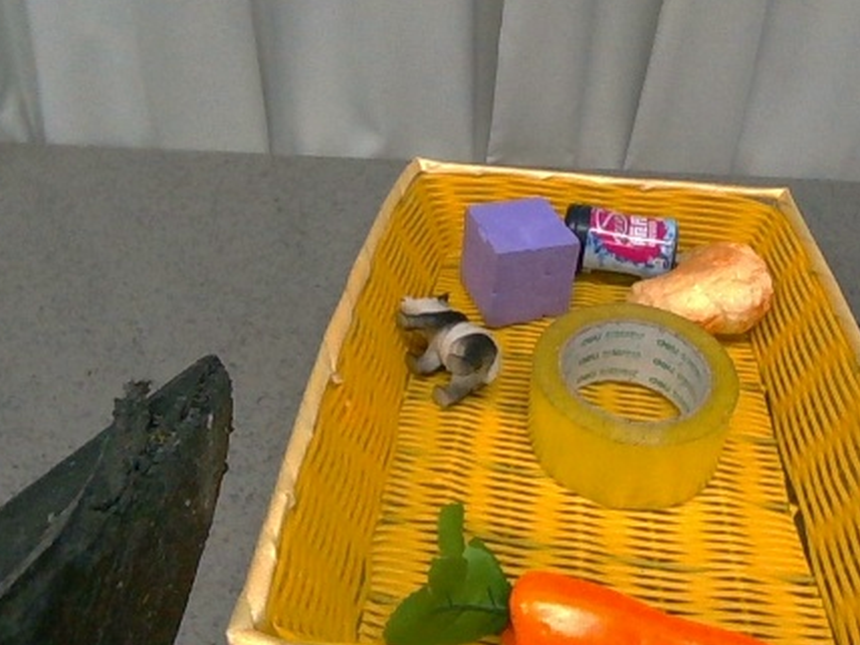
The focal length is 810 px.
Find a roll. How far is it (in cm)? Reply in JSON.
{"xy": [631, 465], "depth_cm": 39.1}
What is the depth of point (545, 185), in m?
0.592
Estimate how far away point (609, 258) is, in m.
0.549
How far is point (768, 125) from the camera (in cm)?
71.6
